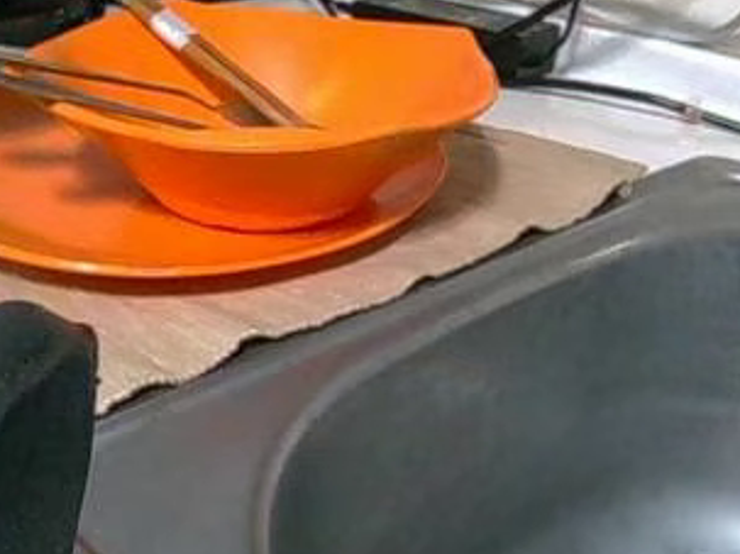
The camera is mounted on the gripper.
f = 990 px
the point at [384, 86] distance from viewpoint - 454 millimetres
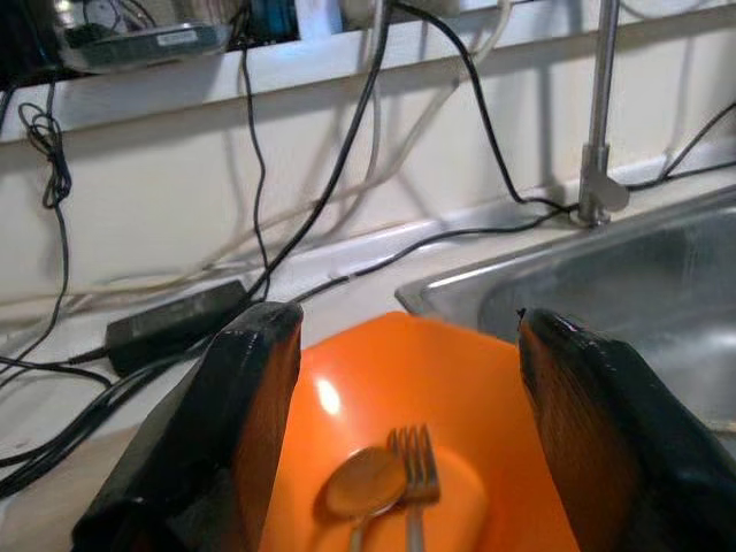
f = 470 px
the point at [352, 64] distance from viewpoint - 414 millimetres
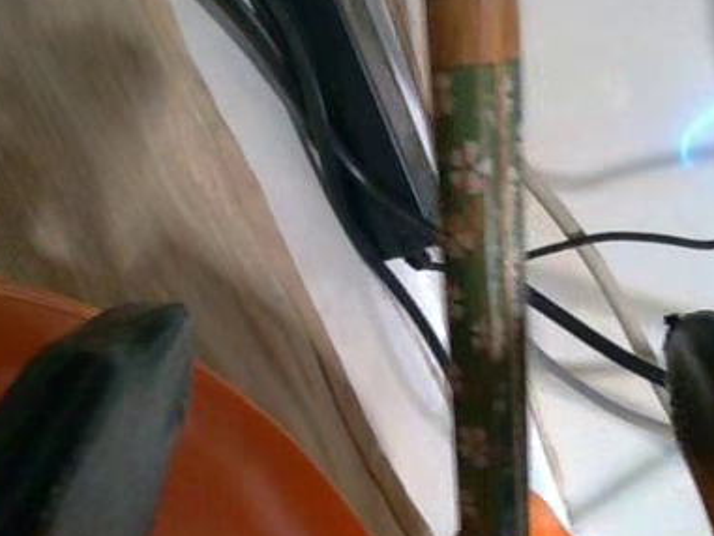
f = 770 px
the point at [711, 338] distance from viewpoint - 91 millimetres
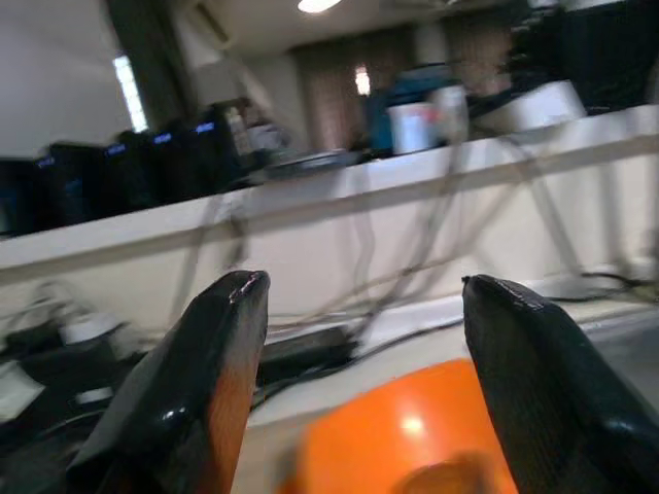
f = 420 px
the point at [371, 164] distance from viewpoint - 519 millimetres
